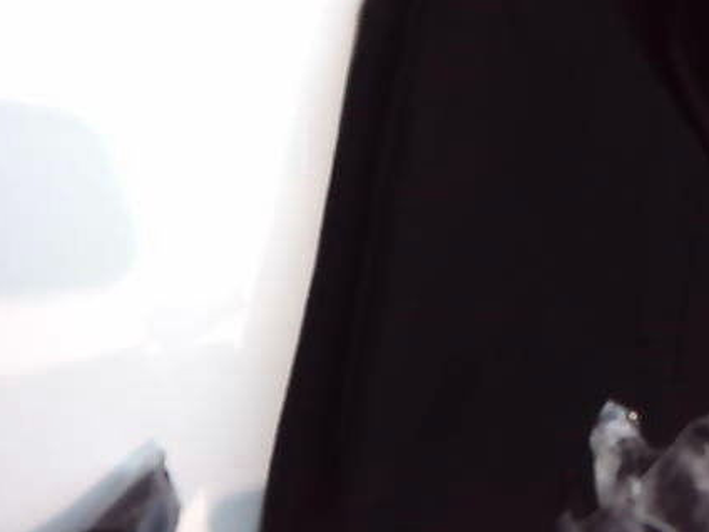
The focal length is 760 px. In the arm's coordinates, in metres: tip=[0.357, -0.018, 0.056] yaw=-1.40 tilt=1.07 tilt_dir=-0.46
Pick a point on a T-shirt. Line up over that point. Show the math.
T-shirt: at (587, 203)
Where the gripper would land: (221, 475)
Gap right in the image ~ 0.097 m
Gap up in the image ~ 0.062 m
Image right, in the arm's axes = (cos(yaw), sin(yaw)) = (cos(-1.40), sin(-1.40)) = (0.170, -0.985)
Image up, in the arm's axes = (-sin(yaw), cos(yaw)) = (0.985, 0.170)
Move = gap right * image right + gap up * image up = 0.097 * (0.170, -0.985) + 0.062 * (0.985, 0.170) = (0.078, -0.085) m
Goal = tip + move = (0.357, -0.018) + (0.078, -0.085) = (0.435, -0.103) m
Length of the move = sqrt(0.078**2 + (-0.085)**2) = 0.115 m
Already lined up (within 0.02 m)? 0.115 >= 0.02, so no
